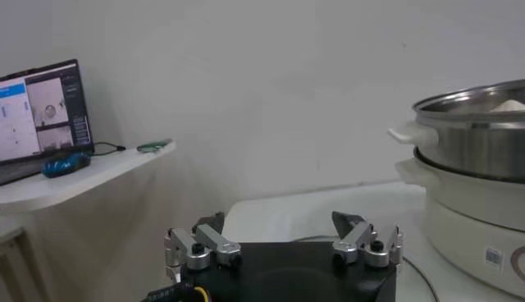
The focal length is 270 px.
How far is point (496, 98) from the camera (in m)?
0.450
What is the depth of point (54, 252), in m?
0.929
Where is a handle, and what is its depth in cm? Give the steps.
Position in the image: (413, 133)
Edges: (388, 129), (438, 137)
Apparent span = sqrt((438 - 388)^2 + (137 - 129)^2) = 51 px
True span: about 6.9 cm
Distance = focal length * true span / apparent span = 270 * 6.9 / 51 = 36.5 cm
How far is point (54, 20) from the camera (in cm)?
74.6
